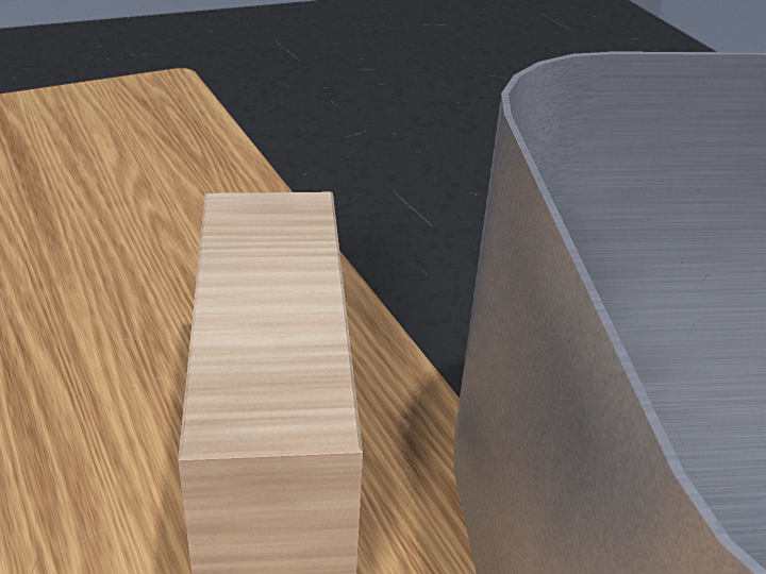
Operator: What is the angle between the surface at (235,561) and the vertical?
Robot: Roughly 0°
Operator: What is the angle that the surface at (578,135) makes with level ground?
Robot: Roughly 90°
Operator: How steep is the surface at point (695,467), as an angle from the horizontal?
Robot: Roughly 0°
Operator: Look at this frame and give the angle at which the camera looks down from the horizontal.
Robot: Roughly 37°
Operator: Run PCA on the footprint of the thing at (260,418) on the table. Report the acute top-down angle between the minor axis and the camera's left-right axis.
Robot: Roughly 8°
